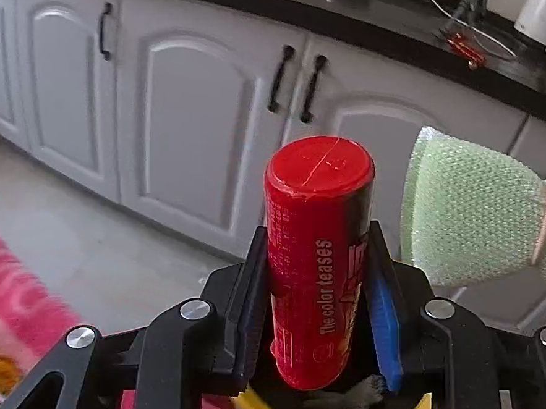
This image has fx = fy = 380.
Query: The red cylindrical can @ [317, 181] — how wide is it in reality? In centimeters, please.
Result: 2.6 centimeters
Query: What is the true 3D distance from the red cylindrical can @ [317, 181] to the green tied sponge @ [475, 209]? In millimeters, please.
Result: 113 millimeters
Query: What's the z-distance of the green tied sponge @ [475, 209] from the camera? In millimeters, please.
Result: 170 millimeters
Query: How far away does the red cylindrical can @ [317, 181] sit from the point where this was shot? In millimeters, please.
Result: 89 millimeters
